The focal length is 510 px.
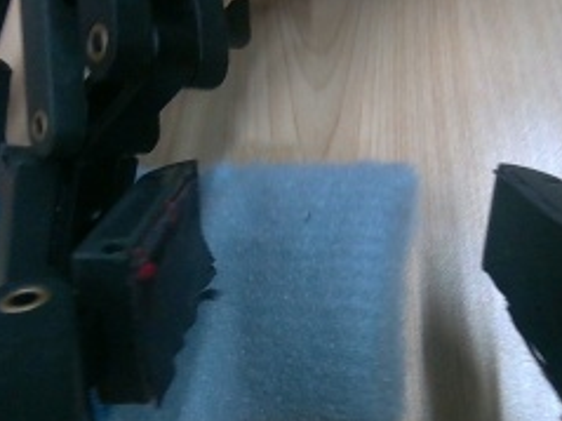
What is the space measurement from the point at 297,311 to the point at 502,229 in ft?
0.161

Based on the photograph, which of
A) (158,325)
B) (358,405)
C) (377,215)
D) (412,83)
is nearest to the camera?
(158,325)

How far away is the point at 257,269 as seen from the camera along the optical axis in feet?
0.415

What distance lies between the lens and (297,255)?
126 millimetres

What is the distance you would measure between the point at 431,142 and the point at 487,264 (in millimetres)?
59

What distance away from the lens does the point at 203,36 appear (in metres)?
0.086

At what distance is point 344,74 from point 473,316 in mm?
88

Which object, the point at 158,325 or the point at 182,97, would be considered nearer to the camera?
the point at 158,325

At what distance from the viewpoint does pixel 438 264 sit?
0.435ft

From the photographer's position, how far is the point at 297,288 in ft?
0.398

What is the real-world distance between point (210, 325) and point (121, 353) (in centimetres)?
5.4

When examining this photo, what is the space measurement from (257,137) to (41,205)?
0.090m

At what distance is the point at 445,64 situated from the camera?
0.162 metres

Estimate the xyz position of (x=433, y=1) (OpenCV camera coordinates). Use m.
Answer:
(0.054, -0.074, 0.176)

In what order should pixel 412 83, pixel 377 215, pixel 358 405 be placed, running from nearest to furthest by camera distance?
1. pixel 358 405
2. pixel 377 215
3. pixel 412 83

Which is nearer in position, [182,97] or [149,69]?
[149,69]

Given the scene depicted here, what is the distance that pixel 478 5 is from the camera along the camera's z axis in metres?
0.171

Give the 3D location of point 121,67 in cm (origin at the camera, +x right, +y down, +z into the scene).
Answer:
(-2.5, -2.3, 8.0)

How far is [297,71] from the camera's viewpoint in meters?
0.173

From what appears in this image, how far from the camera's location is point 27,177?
79mm

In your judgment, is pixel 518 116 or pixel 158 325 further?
pixel 518 116

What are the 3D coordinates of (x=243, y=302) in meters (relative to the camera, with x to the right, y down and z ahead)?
(-0.009, 0.022, 0.123)

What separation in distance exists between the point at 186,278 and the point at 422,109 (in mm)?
100
